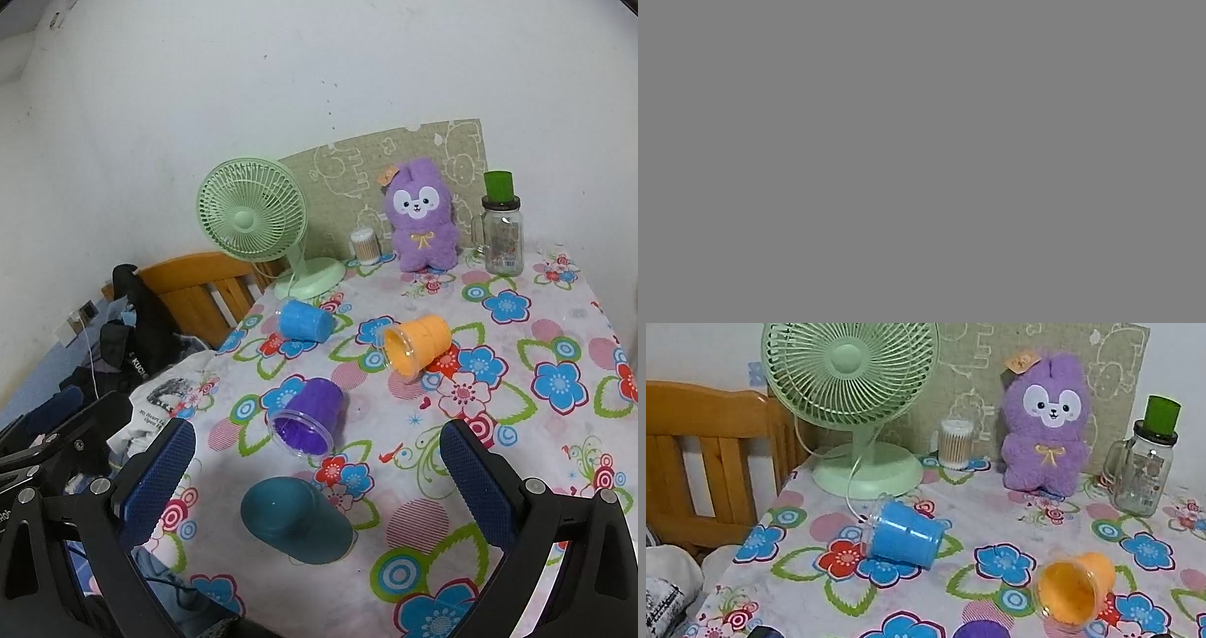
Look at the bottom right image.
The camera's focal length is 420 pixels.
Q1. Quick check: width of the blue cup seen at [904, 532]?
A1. I'd estimate 7.6 cm.

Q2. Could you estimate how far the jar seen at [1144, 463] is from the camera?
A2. The jar seen at [1144, 463] sits about 59.7 cm away.

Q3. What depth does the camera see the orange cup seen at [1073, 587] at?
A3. It's 44.1 cm away.

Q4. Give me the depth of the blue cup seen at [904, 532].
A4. Roughly 45.6 cm.

